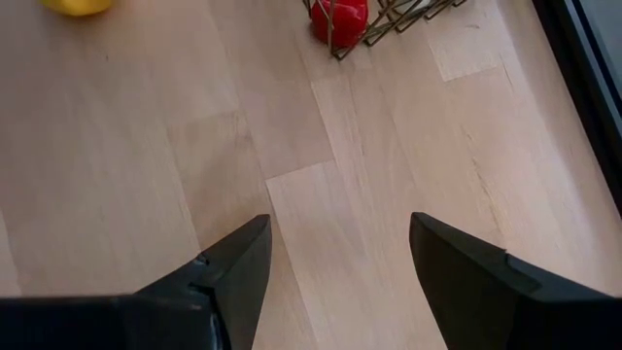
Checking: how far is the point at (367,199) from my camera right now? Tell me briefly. 208 millimeters from the camera.
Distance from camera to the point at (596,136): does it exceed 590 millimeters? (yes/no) No.
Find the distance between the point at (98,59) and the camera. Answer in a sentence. Its depth is about 195 millimeters.
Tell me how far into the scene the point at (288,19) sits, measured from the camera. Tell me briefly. 220 millimeters or so.
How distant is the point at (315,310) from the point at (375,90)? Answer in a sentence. I get 150 millimeters.
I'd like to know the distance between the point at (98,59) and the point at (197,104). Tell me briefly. Roughly 66 millimeters.
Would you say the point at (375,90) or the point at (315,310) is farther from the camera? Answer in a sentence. The point at (375,90) is deeper.
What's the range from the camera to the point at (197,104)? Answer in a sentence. That's 200 millimeters.
